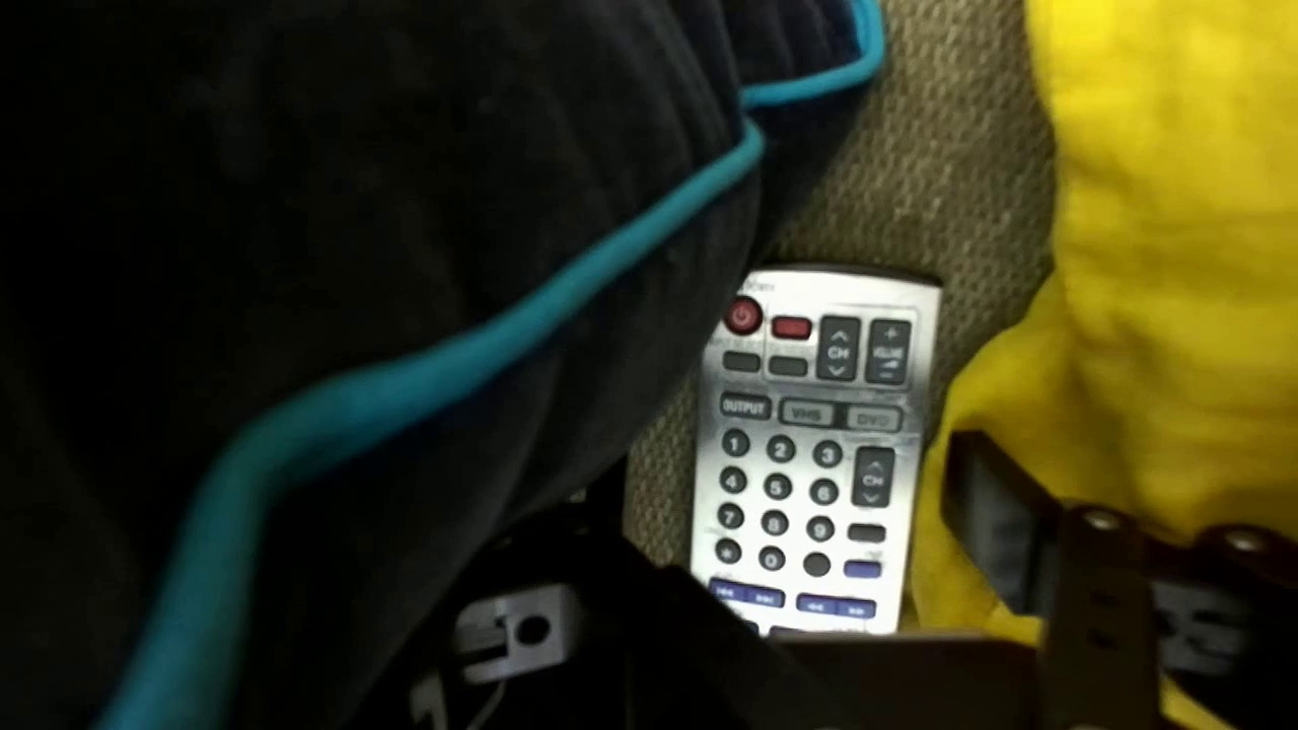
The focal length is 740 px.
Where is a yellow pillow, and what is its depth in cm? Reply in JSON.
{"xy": [1133, 391], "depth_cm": 12.8}
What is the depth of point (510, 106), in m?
0.07
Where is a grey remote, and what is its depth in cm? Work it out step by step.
Position in the image: (817, 356)
Edge pixels: (697, 438), (919, 463)
Size in the image = √((919 − 697)² + (463 − 438)²) = 223 px
Actual size ≈ 5.2 cm
Depth = focal length × actual size / size in the image = 740 × 5.2 / 223 = 17.3 cm
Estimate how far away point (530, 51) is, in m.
0.07
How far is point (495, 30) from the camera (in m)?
0.07
